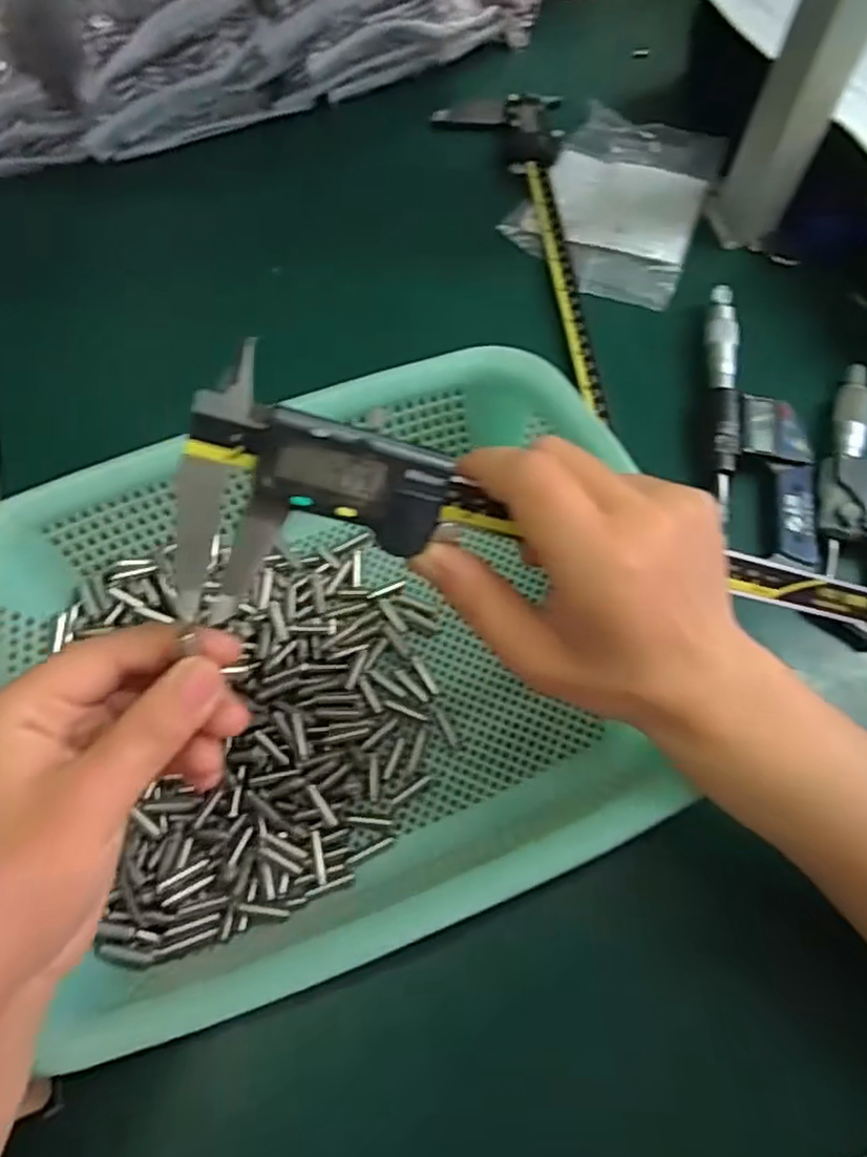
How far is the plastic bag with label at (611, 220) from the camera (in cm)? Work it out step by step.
Edges: (656, 124), (592, 296)
Actual size ≈ 12.2 cm
Size in the image = √((656 − 592)² + (296 − 124)²) = 184 px
Focal length ≈ 720 px
Depth = focal length × actual size ÷ size in the image = 720 × 12.2 ÷ 184 = 47.7 cm
